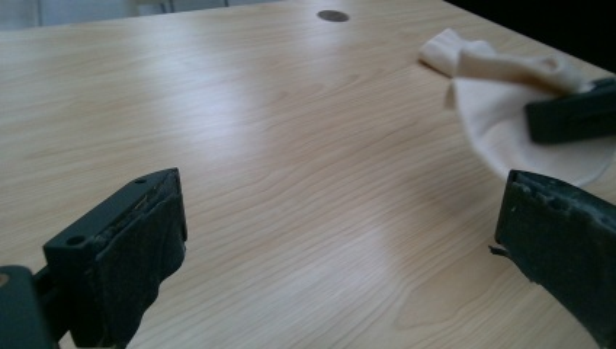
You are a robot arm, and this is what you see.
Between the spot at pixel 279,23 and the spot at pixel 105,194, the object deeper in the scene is the spot at pixel 279,23.
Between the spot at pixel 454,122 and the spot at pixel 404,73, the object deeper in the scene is the spot at pixel 404,73.
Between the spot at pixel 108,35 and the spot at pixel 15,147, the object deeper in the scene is the spot at pixel 108,35.
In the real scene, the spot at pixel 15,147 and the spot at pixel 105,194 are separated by 9 cm, point to point.
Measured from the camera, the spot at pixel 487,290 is 18 cm away.
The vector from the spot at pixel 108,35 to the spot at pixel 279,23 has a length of 21 cm.
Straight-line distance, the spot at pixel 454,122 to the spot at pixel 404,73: 10 cm.
